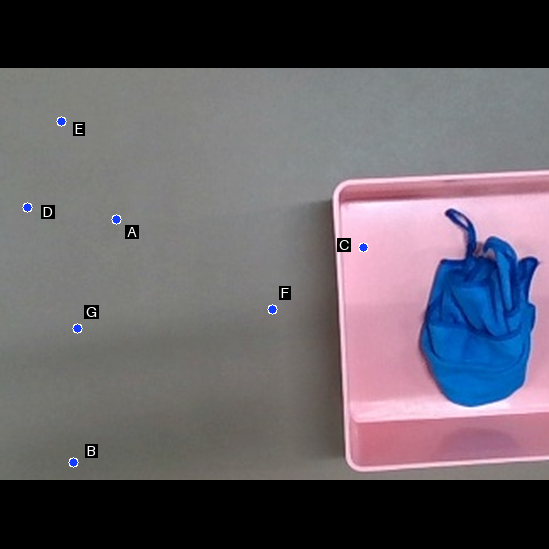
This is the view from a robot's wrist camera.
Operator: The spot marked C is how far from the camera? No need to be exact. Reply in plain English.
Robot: The depth is 0.62 m.
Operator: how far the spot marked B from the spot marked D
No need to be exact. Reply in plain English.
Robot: That's roughly 0.25 m.
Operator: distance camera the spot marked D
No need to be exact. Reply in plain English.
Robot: Its depth is about 0.64 m.
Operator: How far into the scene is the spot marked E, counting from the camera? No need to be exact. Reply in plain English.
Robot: 0.63 m or so.
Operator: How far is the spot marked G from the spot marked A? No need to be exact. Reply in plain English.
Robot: Close to 0.11 m.
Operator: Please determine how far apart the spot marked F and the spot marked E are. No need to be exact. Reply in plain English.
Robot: ~0.26 m
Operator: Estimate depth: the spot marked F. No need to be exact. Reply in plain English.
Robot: About 0.63 m.
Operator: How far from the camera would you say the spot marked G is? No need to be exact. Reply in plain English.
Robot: Looks like 0.64 m.
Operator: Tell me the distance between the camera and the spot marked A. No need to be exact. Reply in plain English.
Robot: The spot marked A sits about 0.63 m away.
